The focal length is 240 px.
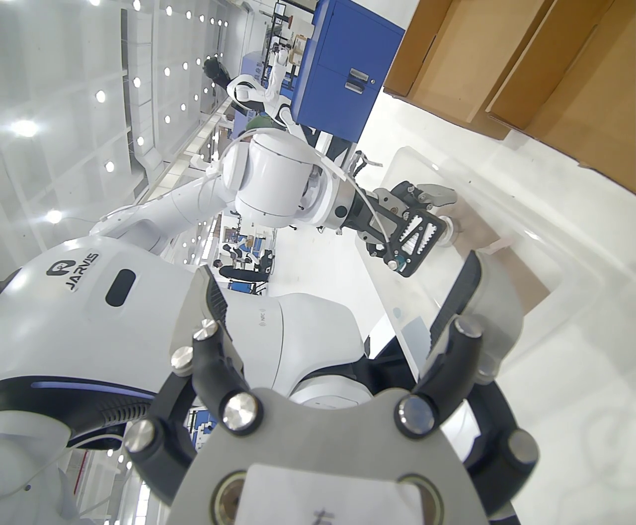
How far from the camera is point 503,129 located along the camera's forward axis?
0.312 metres

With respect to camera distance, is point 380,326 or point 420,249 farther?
point 380,326

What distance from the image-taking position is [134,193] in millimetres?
4290

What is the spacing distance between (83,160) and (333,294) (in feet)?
13.222

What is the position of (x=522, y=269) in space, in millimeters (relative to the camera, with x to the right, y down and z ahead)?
(227, 24, 278)

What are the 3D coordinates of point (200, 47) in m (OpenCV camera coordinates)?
(-3.005, -4.625, 5.130)

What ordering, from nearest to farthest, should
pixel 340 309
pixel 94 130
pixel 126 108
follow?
1. pixel 340 309
2. pixel 94 130
3. pixel 126 108

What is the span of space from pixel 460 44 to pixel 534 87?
241mm

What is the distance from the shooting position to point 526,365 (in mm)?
256

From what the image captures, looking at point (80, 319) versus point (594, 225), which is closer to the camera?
point (594, 225)

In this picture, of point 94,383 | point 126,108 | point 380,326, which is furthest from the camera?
point 126,108

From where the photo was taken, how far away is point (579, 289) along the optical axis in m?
0.226

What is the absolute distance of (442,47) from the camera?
455 millimetres

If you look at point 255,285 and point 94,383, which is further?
point 255,285

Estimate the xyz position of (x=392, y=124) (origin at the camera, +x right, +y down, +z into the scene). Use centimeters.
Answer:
(15.3, -30.3, 58.1)

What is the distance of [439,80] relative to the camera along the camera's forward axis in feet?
1.474

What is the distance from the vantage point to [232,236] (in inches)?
169.81

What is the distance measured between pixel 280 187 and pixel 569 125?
320mm

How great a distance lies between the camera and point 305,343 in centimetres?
46.2

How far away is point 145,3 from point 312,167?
568.5 centimetres

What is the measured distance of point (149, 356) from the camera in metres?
0.313

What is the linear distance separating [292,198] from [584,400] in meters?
0.353

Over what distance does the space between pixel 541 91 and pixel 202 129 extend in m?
6.939
